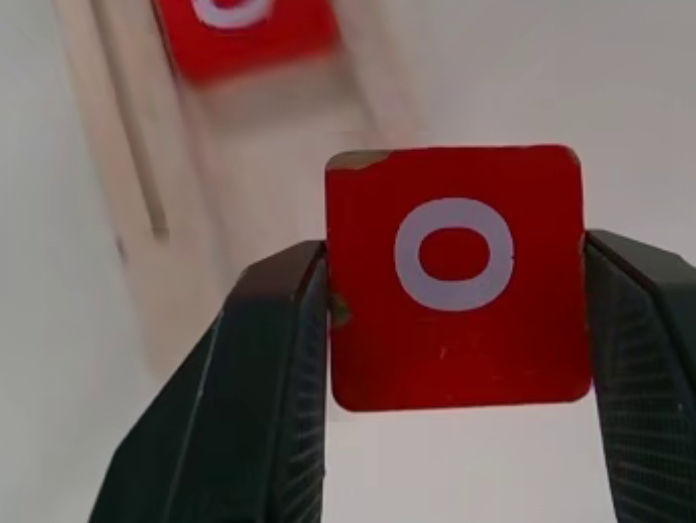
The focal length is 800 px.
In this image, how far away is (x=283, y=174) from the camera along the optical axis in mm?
158

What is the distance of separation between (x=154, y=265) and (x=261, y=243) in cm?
2.1

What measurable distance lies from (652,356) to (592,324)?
0.022 meters

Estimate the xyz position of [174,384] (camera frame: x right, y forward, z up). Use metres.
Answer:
(-0.015, 0.072, -0.011)

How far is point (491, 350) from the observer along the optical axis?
0.320ft

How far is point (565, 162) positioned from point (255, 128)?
7.7cm

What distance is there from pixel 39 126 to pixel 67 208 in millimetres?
18

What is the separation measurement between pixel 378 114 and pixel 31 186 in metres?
0.071

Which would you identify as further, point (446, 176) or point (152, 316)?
point (152, 316)

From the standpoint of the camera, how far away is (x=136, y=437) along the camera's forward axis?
69 millimetres

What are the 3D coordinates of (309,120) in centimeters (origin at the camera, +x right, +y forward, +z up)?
(-0.7, 15.8, 2.8)

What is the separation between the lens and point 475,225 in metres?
0.098

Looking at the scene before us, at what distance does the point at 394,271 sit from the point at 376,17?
81 mm

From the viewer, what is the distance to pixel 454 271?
0.097 metres

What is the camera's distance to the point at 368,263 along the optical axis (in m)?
0.099

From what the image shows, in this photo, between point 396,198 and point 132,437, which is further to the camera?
point 396,198

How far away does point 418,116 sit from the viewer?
0.160 metres

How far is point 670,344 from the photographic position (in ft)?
0.224

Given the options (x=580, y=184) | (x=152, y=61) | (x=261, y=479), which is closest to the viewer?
(x=261, y=479)

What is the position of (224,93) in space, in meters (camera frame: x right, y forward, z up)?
(-0.024, 0.157, 0.033)

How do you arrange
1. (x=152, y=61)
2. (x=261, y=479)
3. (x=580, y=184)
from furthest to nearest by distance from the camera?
1. (x=152, y=61)
2. (x=580, y=184)
3. (x=261, y=479)

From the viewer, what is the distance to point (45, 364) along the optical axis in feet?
0.527

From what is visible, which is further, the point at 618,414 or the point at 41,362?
the point at 41,362
